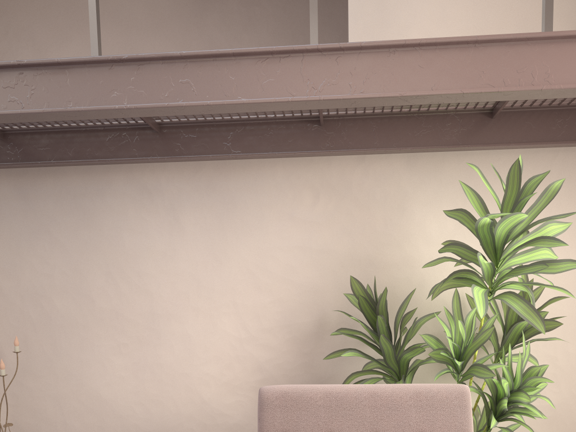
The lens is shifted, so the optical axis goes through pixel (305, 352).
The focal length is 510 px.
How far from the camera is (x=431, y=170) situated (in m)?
2.65

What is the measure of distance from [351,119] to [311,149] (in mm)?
253

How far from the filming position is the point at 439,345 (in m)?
2.11

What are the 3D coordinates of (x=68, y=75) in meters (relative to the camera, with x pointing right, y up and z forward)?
(-0.94, 1.10, 2.04)

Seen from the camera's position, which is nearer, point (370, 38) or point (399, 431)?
point (399, 431)

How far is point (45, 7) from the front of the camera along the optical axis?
4494 mm

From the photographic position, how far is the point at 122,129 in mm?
2727

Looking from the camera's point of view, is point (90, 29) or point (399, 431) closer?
point (399, 431)

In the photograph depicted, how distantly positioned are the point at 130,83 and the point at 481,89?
4.45ft

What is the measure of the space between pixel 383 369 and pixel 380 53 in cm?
133

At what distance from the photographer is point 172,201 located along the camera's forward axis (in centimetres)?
276

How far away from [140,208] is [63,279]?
0.59m

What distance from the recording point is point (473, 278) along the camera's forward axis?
6.95 ft

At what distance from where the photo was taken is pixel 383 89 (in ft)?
6.43

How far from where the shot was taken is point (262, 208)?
273 cm

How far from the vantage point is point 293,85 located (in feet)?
6.49

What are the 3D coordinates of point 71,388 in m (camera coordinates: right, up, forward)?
(-1.33, -0.21, 2.89)

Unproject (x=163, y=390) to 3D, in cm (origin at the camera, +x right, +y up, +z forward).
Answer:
(-80, -22, 286)

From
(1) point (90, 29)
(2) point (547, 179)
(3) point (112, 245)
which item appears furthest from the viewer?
(3) point (112, 245)

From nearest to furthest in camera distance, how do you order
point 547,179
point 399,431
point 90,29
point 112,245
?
point 399,431 < point 90,29 < point 547,179 < point 112,245

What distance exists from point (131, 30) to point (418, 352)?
414 centimetres

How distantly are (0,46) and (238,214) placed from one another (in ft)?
11.7
